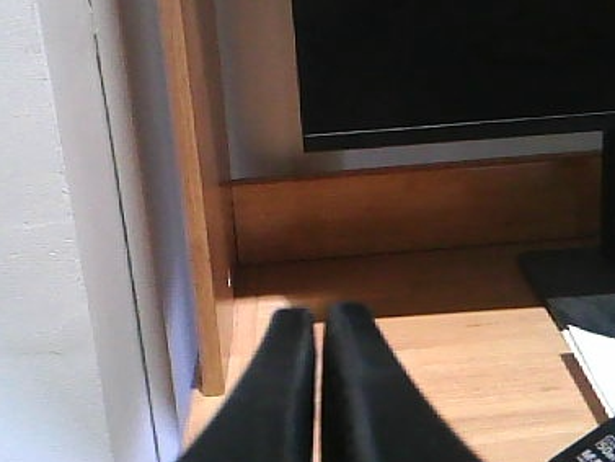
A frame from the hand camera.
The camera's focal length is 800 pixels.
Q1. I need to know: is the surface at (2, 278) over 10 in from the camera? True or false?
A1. True

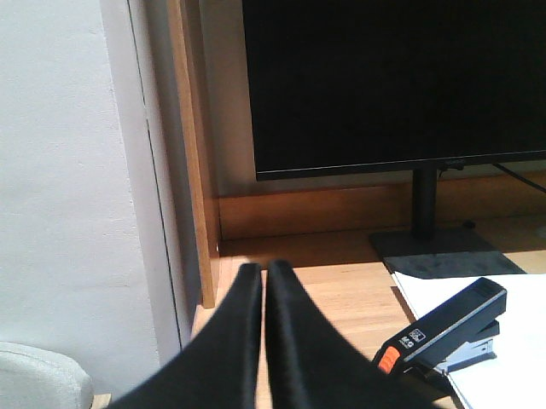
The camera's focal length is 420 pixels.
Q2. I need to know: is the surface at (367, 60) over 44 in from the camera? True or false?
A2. False

